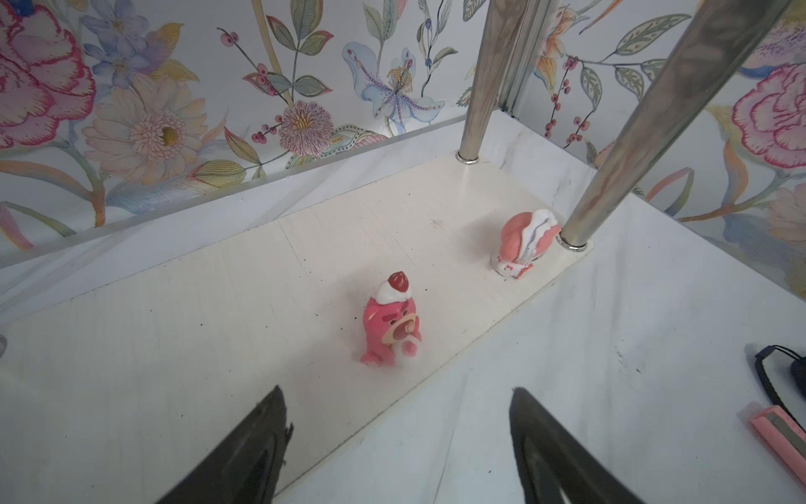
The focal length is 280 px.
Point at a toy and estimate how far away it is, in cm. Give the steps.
Position in the image: (390, 312)
Opposite edges: (390, 365), (394, 273)
Size in pixels = √((394 − 390)² + (365 − 273)²) = 92 px
Actual size ≈ 6.2 cm
Distance = focal length × actual size ÷ size in pixels = 280 × 6.2 ÷ 92 = 18.9 cm
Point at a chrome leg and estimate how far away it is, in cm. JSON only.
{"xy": [728, 25], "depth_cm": 15.8}
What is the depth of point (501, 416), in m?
0.251
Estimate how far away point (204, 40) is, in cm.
33.0
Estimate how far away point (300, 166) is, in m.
0.486
